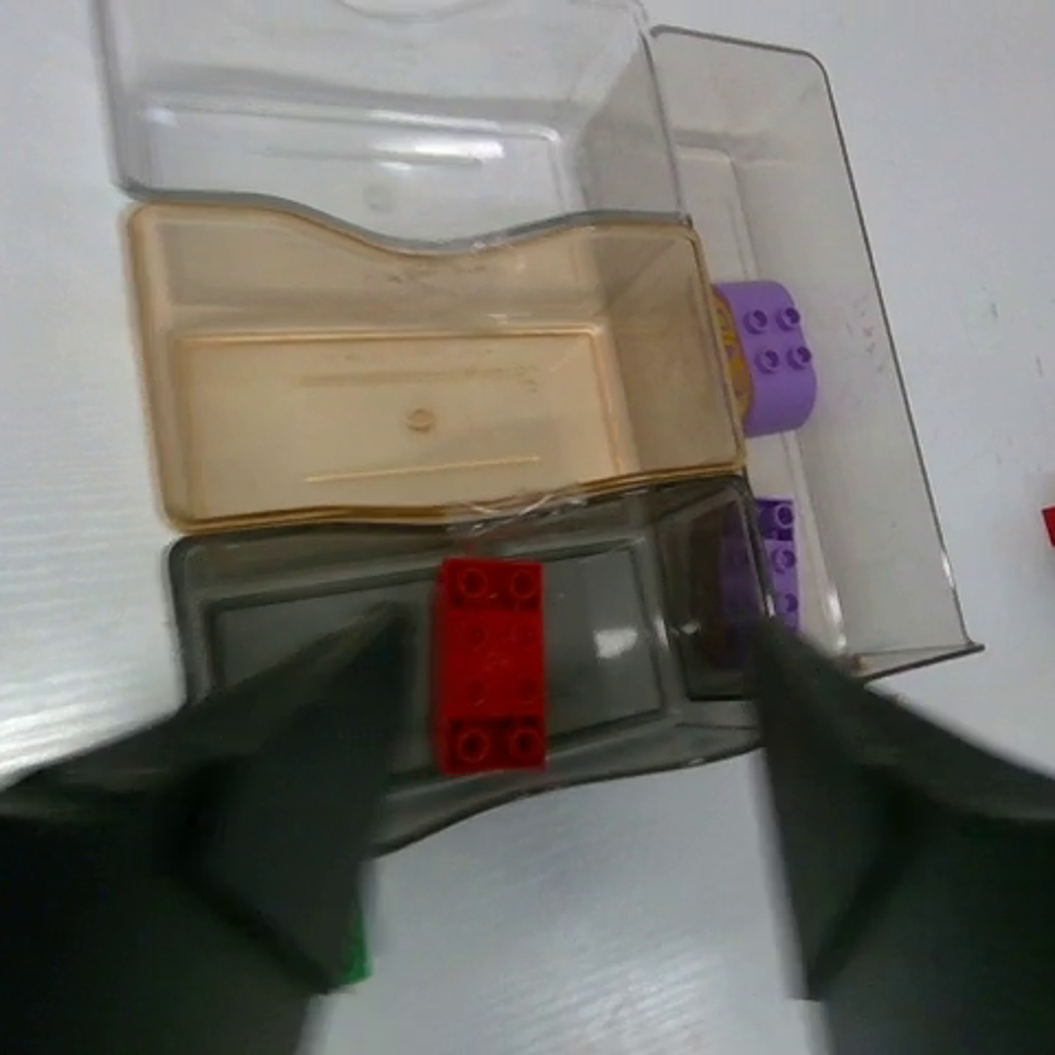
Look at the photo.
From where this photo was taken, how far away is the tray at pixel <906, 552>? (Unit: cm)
approximately 32.8 centimetres

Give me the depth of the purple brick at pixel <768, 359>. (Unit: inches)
approximately 13.0 inches

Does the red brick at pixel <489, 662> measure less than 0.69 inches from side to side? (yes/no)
no

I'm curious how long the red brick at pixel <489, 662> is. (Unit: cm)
approximately 6.3 centimetres

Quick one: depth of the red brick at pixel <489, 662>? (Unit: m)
approximately 0.260 metres

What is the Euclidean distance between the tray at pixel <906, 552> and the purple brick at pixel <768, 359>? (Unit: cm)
approximately 9.1 centimetres

